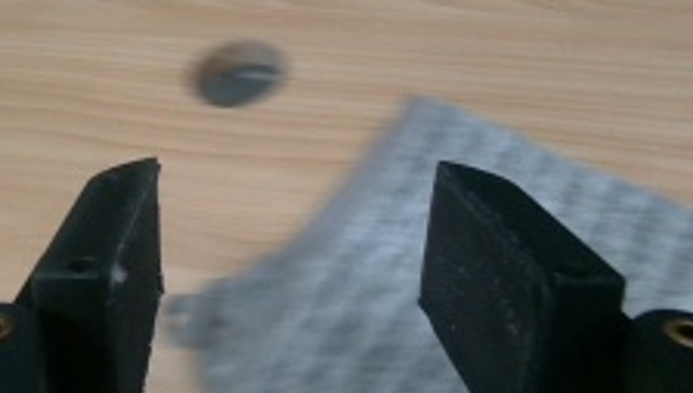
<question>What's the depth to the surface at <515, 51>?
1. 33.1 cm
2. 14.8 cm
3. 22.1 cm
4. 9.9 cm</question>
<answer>1. 33.1 cm</answer>
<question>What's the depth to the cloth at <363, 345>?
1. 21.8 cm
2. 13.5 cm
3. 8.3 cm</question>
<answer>1. 21.8 cm</answer>
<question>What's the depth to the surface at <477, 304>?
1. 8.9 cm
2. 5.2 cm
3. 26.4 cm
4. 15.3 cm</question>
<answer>1. 8.9 cm</answer>
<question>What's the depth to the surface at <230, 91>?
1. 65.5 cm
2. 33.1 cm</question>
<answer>2. 33.1 cm</answer>
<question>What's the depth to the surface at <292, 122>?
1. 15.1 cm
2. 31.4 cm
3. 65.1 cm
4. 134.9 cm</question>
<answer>2. 31.4 cm</answer>
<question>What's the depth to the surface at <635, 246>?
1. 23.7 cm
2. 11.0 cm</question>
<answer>1. 23.7 cm</answer>
